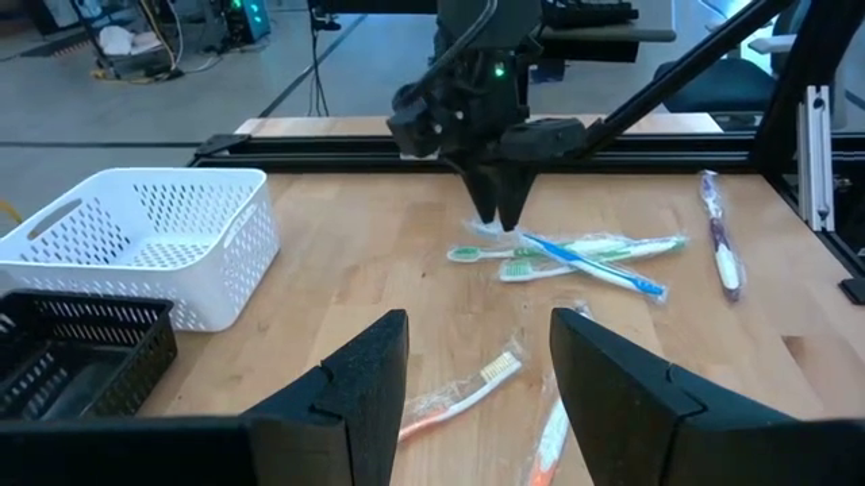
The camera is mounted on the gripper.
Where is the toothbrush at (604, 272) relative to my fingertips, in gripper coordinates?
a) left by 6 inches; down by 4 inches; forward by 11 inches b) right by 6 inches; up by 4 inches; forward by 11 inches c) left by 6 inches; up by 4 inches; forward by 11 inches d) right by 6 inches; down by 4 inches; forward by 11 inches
d
